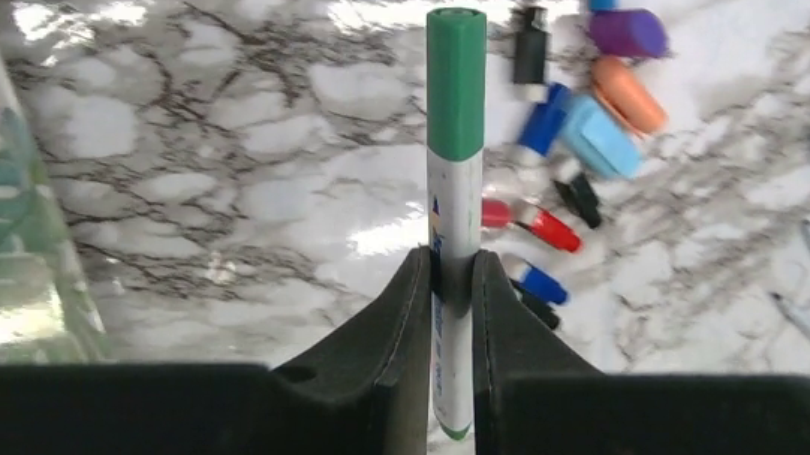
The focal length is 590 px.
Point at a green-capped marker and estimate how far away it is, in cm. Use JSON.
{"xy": [455, 30], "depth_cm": 11.2}
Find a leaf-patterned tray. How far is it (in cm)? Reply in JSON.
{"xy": [50, 324], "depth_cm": 19.5}
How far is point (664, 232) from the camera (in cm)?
32.8
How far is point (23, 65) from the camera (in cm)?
18.3
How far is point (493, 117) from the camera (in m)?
0.263
